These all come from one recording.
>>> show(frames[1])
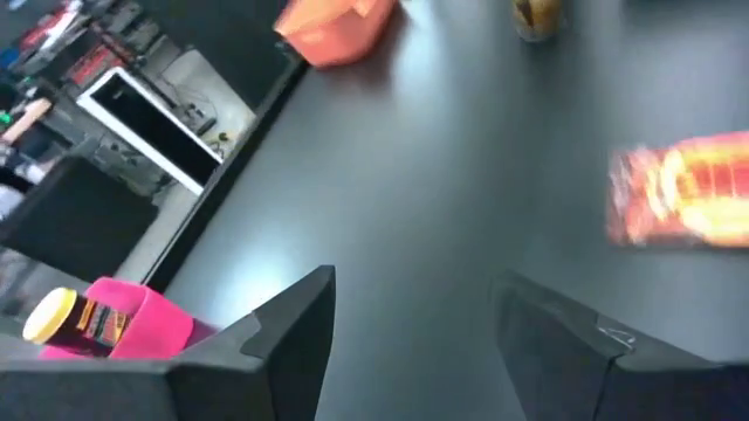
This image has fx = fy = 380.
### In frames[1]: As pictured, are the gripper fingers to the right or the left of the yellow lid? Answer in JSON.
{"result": "right"}

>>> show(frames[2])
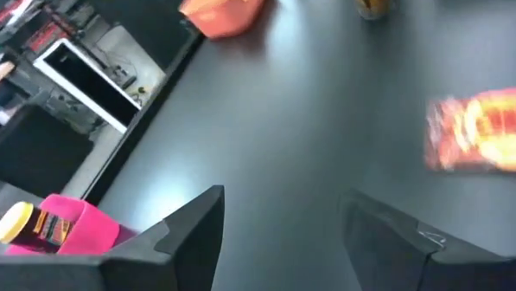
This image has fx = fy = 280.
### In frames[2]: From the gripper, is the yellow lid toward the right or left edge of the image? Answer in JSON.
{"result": "left"}

